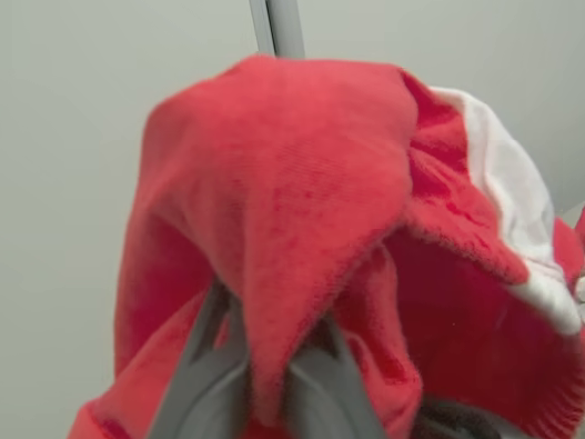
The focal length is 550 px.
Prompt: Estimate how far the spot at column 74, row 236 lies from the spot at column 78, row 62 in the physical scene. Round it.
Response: approximately 0.19 m

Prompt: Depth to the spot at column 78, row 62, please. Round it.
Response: approximately 0.59 m

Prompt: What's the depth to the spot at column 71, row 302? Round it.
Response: approximately 0.62 m

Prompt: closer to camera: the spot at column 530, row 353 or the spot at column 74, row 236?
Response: the spot at column 530, row 353

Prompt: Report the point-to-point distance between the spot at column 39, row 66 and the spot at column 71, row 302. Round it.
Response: approximately 0.26 m

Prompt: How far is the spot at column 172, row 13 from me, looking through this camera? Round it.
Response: approximately 0.65 m

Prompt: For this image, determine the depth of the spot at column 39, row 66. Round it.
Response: approximately 0.56 m

